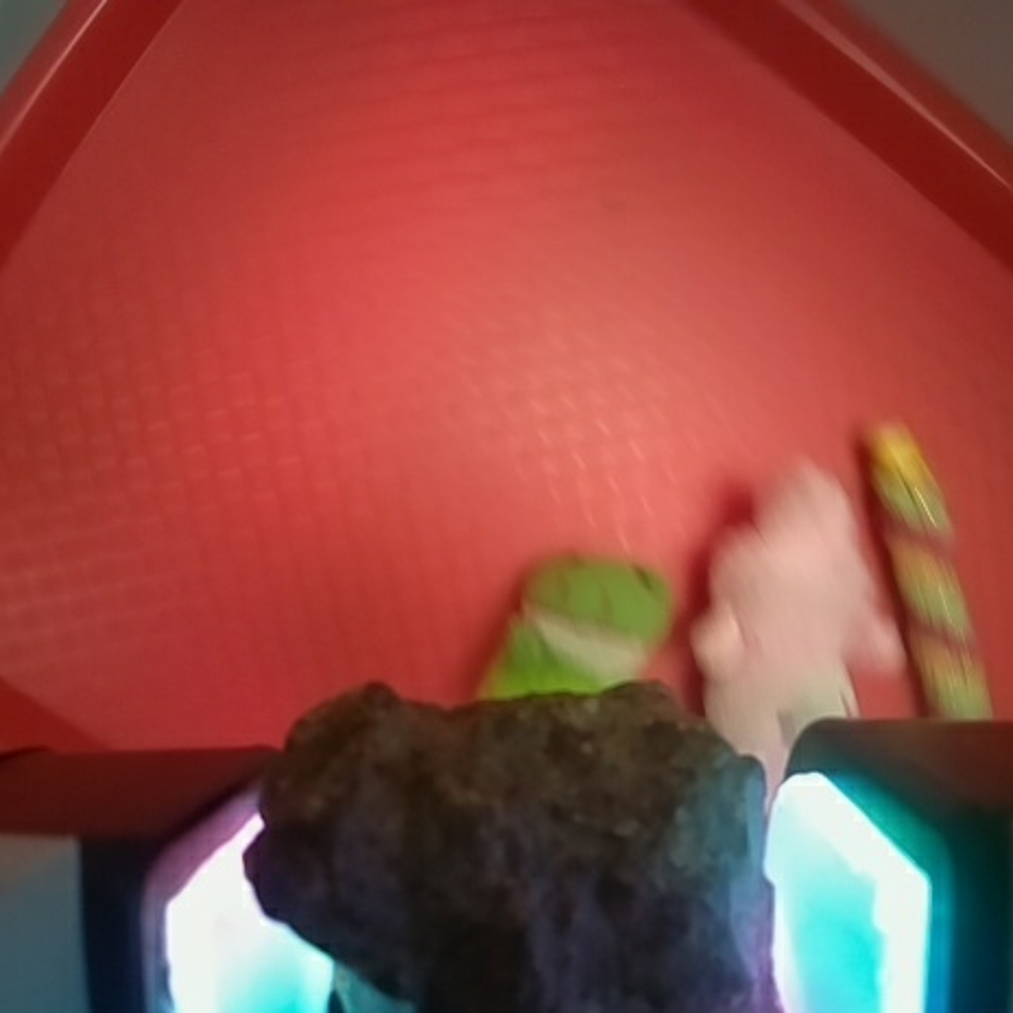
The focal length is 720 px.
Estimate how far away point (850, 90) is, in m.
0.19
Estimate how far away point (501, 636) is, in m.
0.21
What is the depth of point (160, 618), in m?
0.20
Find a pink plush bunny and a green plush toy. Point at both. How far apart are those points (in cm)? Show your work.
Pink plush bunny: at (791, 616), depth: about 18.5 cm
Green plush toy: at (592, 623), depth: about 18.9 cm
Difference across the image: about 5.1 cm
Depth difference = 18.9 - 18.5 = 0.4 cm
Straight-line distance = sqrt(difference across the image^2 + depth difference^2) = sqrt(5.1^2 + 0.4^2) = 5.1 cm
